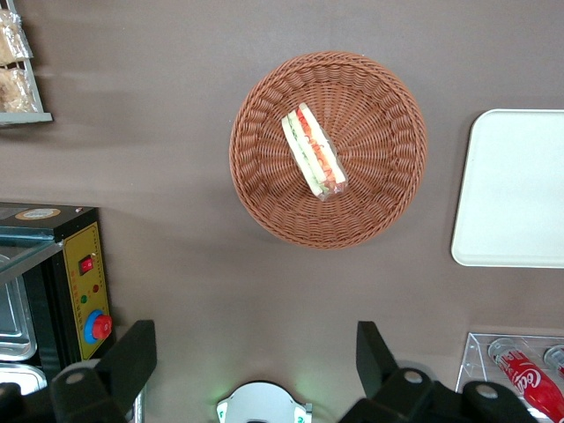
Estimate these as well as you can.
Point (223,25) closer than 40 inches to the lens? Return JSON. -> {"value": true}
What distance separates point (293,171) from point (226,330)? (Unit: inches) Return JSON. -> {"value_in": 14}
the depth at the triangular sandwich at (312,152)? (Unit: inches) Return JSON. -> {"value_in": 18}
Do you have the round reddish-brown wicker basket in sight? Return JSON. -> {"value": true}
